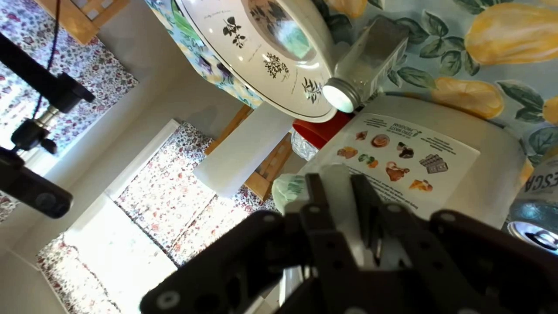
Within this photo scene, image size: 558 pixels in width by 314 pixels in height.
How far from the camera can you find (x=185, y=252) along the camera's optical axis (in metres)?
1.740

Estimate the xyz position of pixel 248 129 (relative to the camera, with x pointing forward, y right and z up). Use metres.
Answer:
(0.762, -0.076, 0.066)

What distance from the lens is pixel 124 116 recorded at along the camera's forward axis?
2.276 meters

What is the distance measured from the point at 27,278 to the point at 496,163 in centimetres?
251.3

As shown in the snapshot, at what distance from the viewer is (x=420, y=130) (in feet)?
1.278

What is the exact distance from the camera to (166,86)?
2392 mm

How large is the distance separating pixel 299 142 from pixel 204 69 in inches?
21.05

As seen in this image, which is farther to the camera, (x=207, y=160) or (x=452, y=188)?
(x=207, y=160)

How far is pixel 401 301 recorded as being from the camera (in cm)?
8.4

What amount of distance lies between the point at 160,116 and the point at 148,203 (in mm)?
653

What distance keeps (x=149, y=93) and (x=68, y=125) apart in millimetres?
557

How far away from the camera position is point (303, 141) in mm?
727

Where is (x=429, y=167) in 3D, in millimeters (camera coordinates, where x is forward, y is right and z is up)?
(358, 167, -12)

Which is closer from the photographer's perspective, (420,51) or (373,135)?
(420,51)

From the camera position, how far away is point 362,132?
434mm

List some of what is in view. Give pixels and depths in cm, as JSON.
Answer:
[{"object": "pale handle", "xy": [342, 196], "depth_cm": 15.4}, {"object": "white dish", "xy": [239, 39], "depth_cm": 60.1}]

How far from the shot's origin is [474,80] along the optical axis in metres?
0.344

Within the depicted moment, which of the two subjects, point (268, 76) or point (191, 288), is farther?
point (268, 76)
